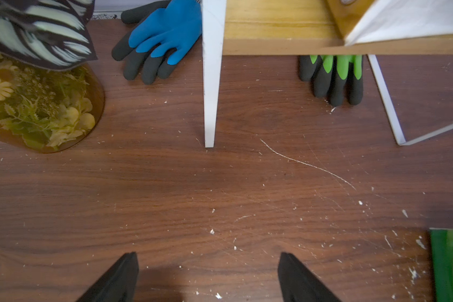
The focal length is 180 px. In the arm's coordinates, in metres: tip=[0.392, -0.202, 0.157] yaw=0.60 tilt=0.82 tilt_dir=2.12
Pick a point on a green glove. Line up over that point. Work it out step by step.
Green glove: pixel (333, 77)
Spot straight below the gripper: (198, 238)
Error right in the picture ≈ 0.205 m
Error up in the picture ≈ 0.213 m
Picture right, in the arm's axes = (cos(yaw), sin(yaw)) = (cos(0.60), sin(0.60)) = (0.825, 0.565)
Picture up, in the arm's axes = (-sin(yaw), cos(yaw)) = (-0.565, 0.825)
Move = error right × picture right + error up × picture up = 0.205 × (0.825, 0.565) + 0.213 × (-0.565, 0.825) = (0.049, 0.292) m
Goal = tip + move = (0.392, -0.202) + (0.049, 0.292) = (0.441, 0.090) m
Distance to move = √(0.049² + 0.292²) = 0.296 m
Lined up to begin with (within 0.02 m)? 0.296 ≥ 0.02, so no
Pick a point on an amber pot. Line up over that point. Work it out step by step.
Amber pot: pixel (29, 110)
Spot straight below the gripper: (198, 238)
Error right in the picture ≈ -0.180 m
Error up in the picture ≈ 0.121 m
Picture right, in the arm's axes = (cos(yaw), sin(yaw)) = (cos(0.60), sin(0.60)) = (0.825, 0.565)
Picture up, in the arm's axes = (-sin(yaw), cos(yaw)) = (-0.565, 0.825)
Move = error right × picture right + error up × picture up = -0.180 × (0.825, 0.565) + 0.121 × (-0.565, 0.825) = (-0.217, -0.002) m
Goal = tip + move = (0.392, -0.202) + (-0.217, -0.002) = (0.175, -0.204) m
Distance to move = √((-0.217)² + (-0.002)²) = 0.217 m
Lined up to begin with (within 0.02 m)? 0.217 ≥ 0.02, so no
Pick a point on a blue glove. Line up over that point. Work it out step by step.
Blue glove: pixel (163, 35)
Spot straight below the gripper: (198, 238)
Error right in the picture ≈ -0.058 m
Error up in the picture ≈ 0.278 m
Picture right, in the arm's axes = (cos(yaw), sin(yaw)) = (cos(0.60), sin(0.60)) = (0.825, 0.565)
Picture up, in the arm's axes = (-sin(yaw), cos(yaw)) = (-0.565, 0.825)
Move = error right × picture right + error up × picture up = -0.058 × (0.825, 0.565) + 0.278 × (-0.565, 0.825) = (-0.205, 0.197) m
Goal = tip + move = (0.392, -0.202) + (-0.205, 0.197) = (0.187, -0.005) m
Distance to move = √((-0.205)² + 0.197²) = 0.284 m
Lined up to begin with (within 0.02 m)? 0.284 ≥ 0.02, so no
